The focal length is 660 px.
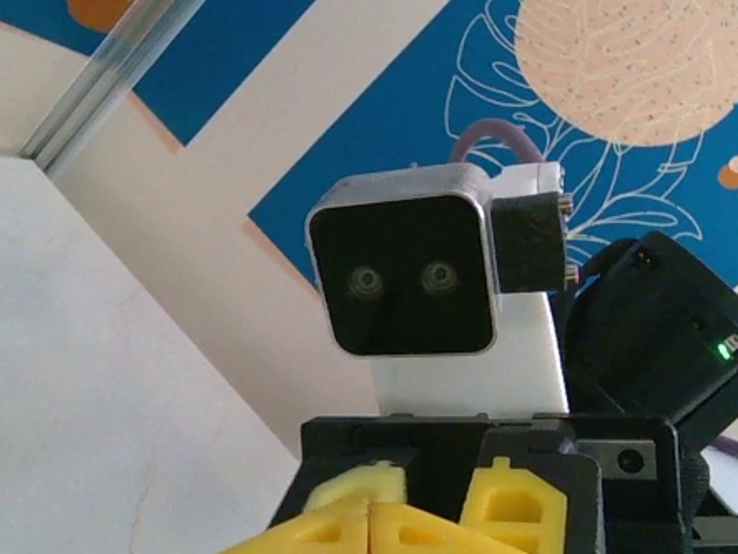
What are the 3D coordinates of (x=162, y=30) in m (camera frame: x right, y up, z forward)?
(-0.240, 0.285, 0.757)

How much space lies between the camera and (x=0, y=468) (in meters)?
0.41

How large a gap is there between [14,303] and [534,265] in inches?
20.11

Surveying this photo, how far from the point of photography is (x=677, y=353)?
0.21 m

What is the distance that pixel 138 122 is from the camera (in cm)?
78.2

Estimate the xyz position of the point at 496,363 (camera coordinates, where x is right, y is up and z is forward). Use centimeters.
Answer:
(3.2, -2.2, 16.4)

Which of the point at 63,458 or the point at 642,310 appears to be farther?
the point at 63,458

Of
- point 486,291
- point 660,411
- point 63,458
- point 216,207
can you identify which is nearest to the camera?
point 486,291

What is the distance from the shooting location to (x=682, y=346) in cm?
21.2

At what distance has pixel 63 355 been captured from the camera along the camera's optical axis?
0.54 meters

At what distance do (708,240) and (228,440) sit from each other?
0.52 metres

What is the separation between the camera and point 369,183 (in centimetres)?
16.2

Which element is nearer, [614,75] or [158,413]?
[158,413]

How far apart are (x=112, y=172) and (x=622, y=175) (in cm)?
58.5

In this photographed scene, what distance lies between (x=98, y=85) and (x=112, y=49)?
0.04 meters

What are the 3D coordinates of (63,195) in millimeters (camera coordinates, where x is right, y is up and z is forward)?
(-379, 101, 806)

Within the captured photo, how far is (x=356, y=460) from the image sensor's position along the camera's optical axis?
15.8 centimetres

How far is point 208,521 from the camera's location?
1.712 feet

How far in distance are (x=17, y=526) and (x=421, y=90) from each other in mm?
550

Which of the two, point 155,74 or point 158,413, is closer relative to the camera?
point 158,413

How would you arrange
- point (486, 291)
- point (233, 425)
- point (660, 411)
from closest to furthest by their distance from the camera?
1. point (486, 291)
2. point (660, 411)
3. point (233, 425)

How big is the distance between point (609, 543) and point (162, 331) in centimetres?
60.0

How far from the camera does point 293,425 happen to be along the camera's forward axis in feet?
2.51
